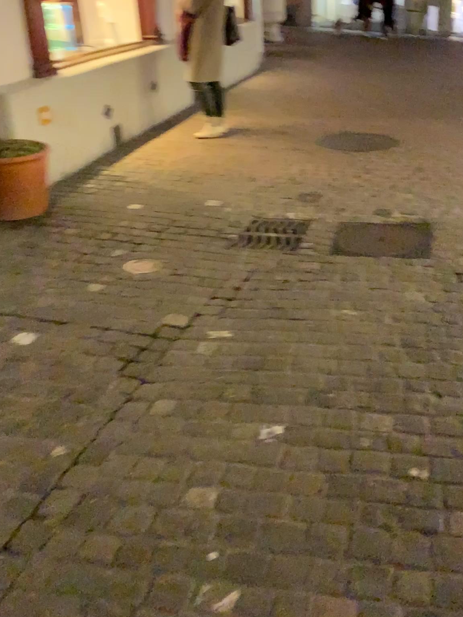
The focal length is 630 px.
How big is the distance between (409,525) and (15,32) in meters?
4.02

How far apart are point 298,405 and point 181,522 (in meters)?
0.61

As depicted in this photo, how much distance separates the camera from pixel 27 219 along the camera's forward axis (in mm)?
3877

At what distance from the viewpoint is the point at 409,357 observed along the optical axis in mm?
2333

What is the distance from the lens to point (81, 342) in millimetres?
2571

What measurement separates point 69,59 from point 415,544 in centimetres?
423

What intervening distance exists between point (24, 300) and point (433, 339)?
1.79 metres

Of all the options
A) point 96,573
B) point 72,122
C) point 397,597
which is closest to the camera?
point 397,597

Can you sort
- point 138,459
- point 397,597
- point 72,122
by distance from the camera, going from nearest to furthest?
point 397,597
point 138,459
point 72,122

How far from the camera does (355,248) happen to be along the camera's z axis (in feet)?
11.0

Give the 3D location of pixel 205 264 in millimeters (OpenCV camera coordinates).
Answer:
(-136, -229, 3258)

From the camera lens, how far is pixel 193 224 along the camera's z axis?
3.77 m

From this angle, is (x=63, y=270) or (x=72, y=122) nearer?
(x=63, y=270)

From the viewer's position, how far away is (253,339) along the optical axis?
2555 millimetres

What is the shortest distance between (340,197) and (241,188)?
0.68 m

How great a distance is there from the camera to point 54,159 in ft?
14.2

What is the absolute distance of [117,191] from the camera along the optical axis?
433cm

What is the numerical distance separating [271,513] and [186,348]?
0.96 meters

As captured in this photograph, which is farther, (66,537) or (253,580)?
(66,537)

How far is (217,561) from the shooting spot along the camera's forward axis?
1564mm

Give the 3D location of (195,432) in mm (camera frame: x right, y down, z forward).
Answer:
(-113, 395, 2039)

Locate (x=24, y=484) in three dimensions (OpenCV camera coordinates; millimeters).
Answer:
(-599, 506, 1863)

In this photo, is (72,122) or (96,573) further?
(72,122)
